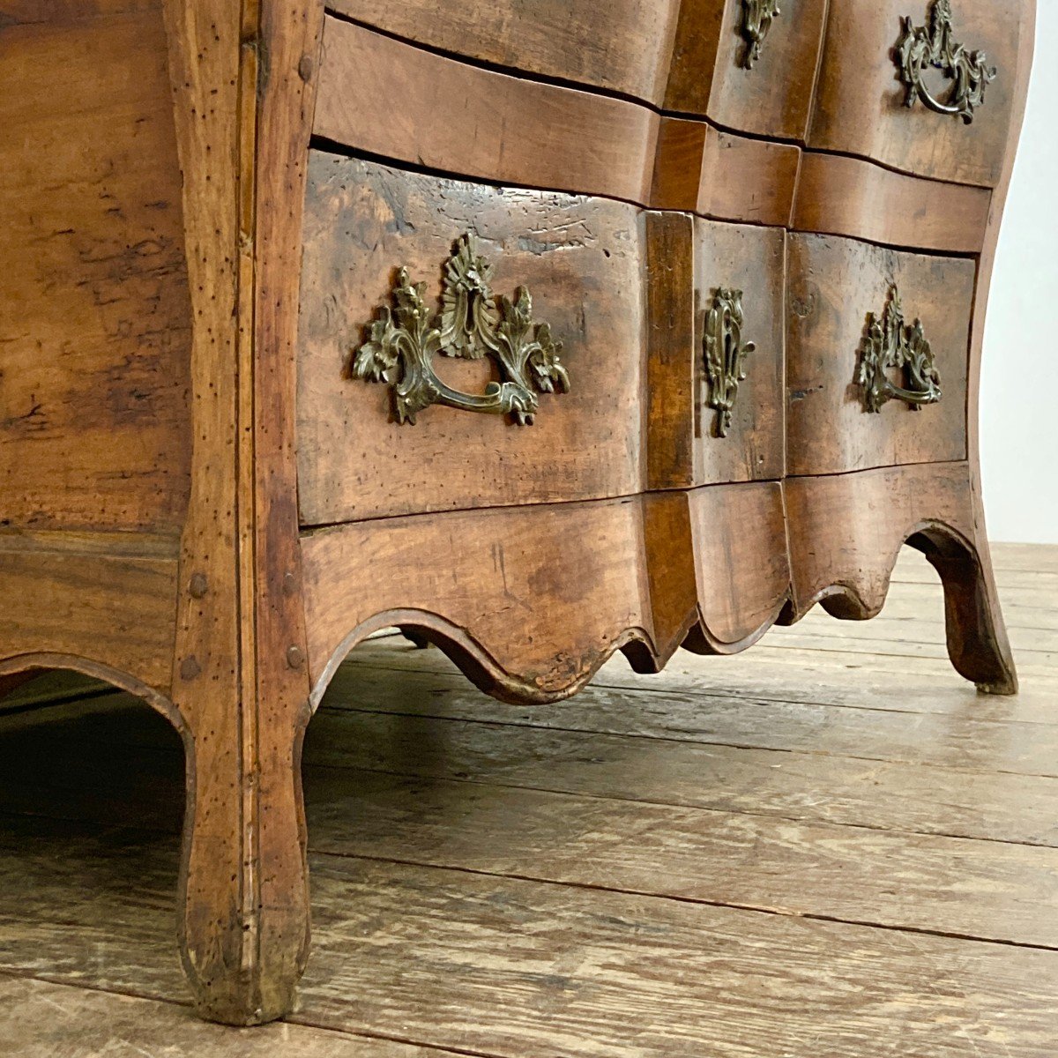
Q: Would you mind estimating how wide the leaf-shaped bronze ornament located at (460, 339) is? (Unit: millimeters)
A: ~156 mm.
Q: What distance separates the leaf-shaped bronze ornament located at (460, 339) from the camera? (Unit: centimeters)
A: ~174.2 cm.
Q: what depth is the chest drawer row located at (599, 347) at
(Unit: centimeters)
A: ~191.3 cm.
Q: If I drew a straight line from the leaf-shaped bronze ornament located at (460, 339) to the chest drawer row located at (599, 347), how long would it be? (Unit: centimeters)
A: ~20.9 cm.
